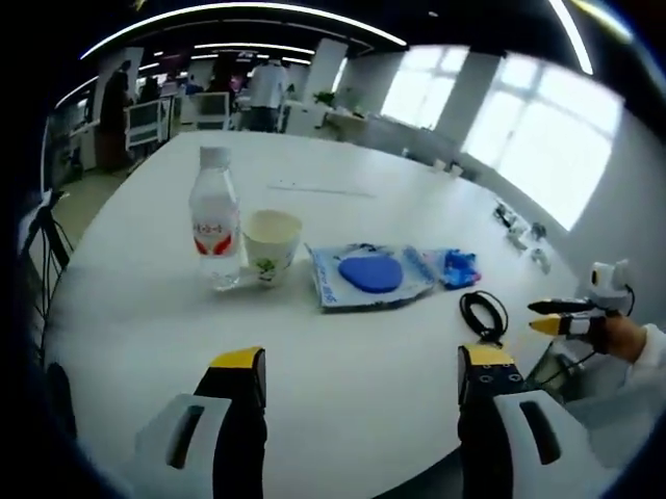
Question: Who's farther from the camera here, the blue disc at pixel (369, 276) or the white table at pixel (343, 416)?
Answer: blue disc

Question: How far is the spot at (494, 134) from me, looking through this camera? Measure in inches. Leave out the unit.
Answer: 79

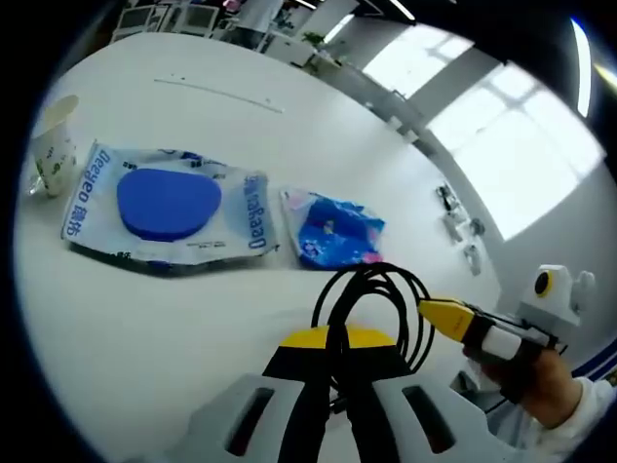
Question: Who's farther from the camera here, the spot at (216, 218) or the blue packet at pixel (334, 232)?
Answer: blue packet at pixel (334, 232)

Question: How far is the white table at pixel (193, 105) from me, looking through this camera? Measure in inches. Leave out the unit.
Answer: 10

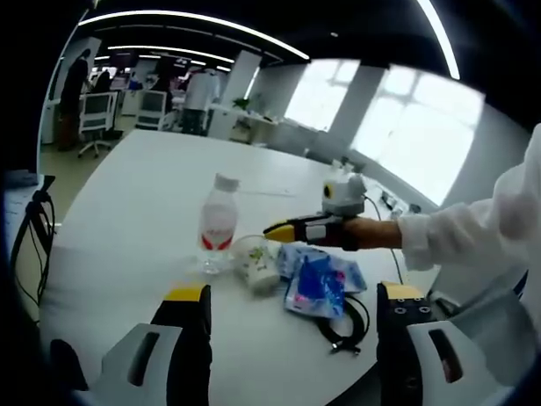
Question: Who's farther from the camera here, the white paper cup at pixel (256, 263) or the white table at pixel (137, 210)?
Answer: white table

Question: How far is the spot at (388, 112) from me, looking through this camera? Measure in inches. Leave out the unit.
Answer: 89

